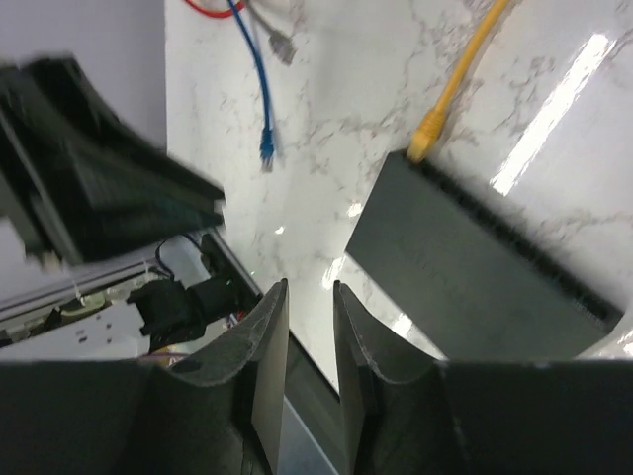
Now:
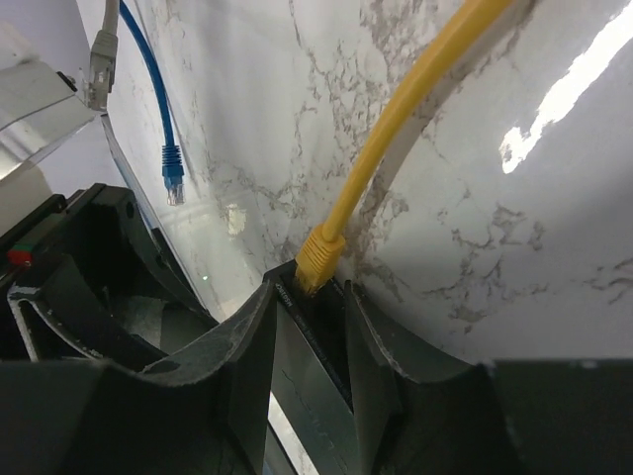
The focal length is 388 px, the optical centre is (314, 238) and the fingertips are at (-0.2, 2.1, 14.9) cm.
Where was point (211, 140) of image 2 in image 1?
[316, 109]
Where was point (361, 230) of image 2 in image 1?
[450, 113]
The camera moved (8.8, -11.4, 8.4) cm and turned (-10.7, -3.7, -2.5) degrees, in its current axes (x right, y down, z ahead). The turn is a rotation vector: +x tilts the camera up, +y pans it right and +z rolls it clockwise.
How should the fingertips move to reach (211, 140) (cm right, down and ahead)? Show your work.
In image 1: (316, 109)
Lens distortion: small
Corrected for the turn = (316, 109) rotated by (10.7, 3.7, 2.5) degrees = (350, 22)
Shift in x = 350 - 211 = 139 px
Pixels from centre = 350 - 314 = 36 px
Depth = (focal length · move right - pixels from centre · move ahead) / shift = (388 · 8.8 - 36 · 8.4) / 139 = (3414.4 - 302.4) / 139 = 3112 / 139 = 22.4 cm
Right of the camera = (x - centre x) · depth / focal length = (211 - 314) · 22.4 / 388 = -5.9 cm
Down from the camera = (y - centre y) · depth / focal length = (140 - 238) · 22.4 / 388 = -5.7 cm
From the fingertips = (right, down, depth) - fingertips = (-5.9, -5.7, 22.4) - (-0.2, 2.1, 14.9) = (-5.7, -7.8, 7.5) cm
Between the fingers? no
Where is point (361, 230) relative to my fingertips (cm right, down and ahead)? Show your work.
In image 1: (450, 113)
Lens distortion: small
Corrected for the turn = (450, 113) rotated by (10.7, 3.7, 2.5) degrees = (499, 30)
Shift in y = 30 - 230 = -200 px
Pixels from centre = 30 - 238 = -208 px
Depth = (focal length · move down - pixels from centre · move ahead) / shift = (388 · (-11.4) - (-208) · 8.4) / (-200) = (-4423.2 - (-1747.2)) / (-200) = -2676 / (-200) = 13.4 cm
Right of the camera = (x - centre x) · depth / focal length = (361 - 314) · 13.4 / 388 = 1.6 cm
Down from the camera = (y - centre y) · depth / focal length = (230 - 238) · 13.4 / 388 = -0.3 cm
From the fingertips = (right, down, depth) - fingertips = (1.6, -0.3, 13.4) - (-0.2, 2.1, 14.9) = (1.8, -2.4, -1.5) cm
Between the fingers? no
